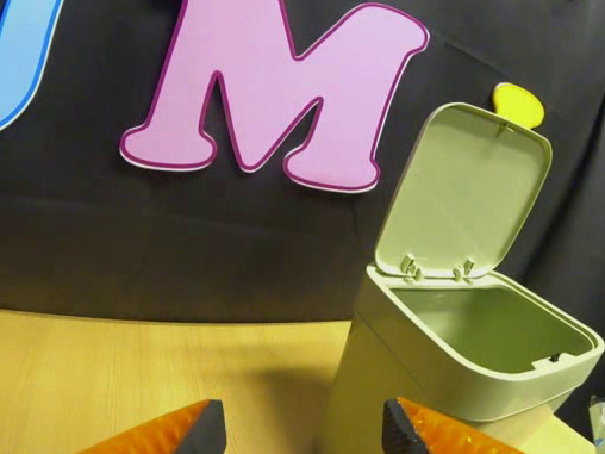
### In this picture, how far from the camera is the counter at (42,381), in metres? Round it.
The camera depth at the counter at (42,381) is 0.39 m.

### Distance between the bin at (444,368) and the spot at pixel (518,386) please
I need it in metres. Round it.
Taking depth into account, the bin at (444,368) and the spot at pixel (518,386) are 0.05 m apart.

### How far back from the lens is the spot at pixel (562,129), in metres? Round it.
The camera depth at the spot at pixel (562,129) is 0.66 m.

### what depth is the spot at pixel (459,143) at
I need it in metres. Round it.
The camera is separated from the spot at pixel (459,143) by 0.32 m.

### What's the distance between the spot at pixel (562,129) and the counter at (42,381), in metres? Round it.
The distance separating the spot at pixel (562,129) and the counter at (42,381) is roughly 1.06 m.

